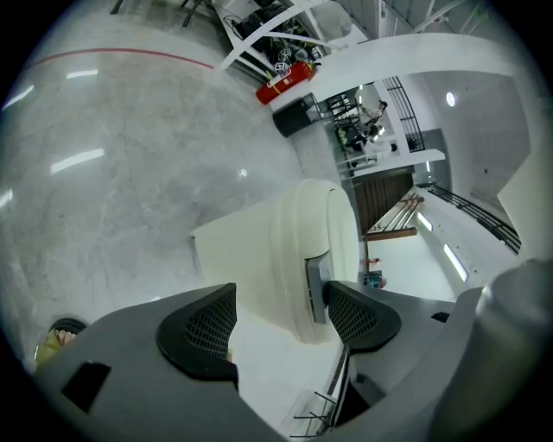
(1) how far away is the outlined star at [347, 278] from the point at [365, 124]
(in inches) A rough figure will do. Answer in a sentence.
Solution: I can't see the outlined star here.
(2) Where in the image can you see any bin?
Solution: [303, 228]
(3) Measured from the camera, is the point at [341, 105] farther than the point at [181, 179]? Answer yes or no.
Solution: yes
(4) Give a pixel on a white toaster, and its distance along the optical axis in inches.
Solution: I don't see any white toaster in this image.
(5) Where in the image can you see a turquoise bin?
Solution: No turquoise bin in view, so I can't say.
